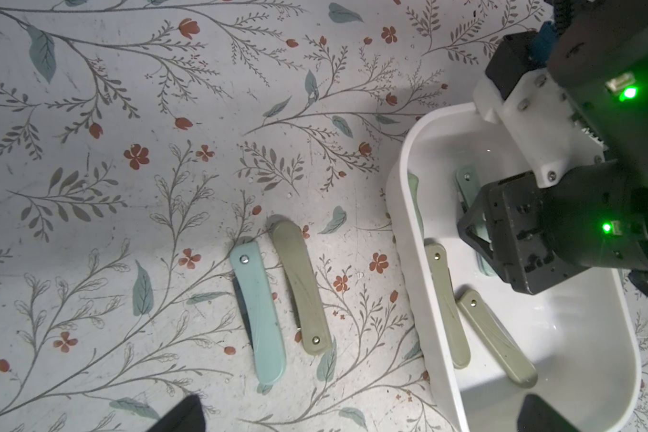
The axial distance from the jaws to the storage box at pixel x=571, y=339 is 0.159 meters.
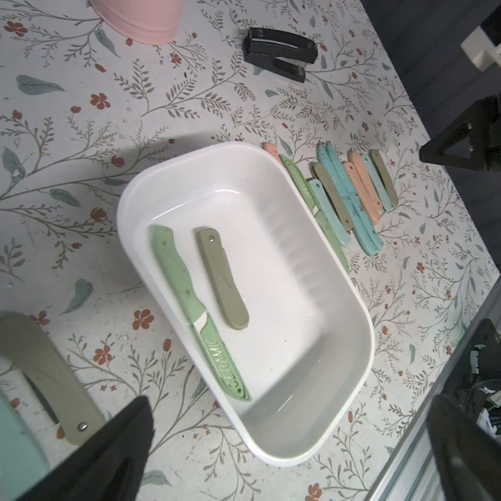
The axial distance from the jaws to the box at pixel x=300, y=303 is 0.204 meters.
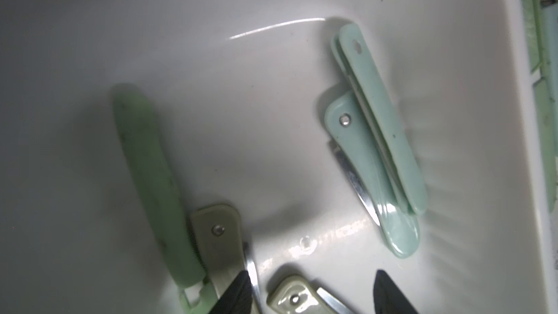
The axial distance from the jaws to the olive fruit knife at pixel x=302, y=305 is 0.017 meters.
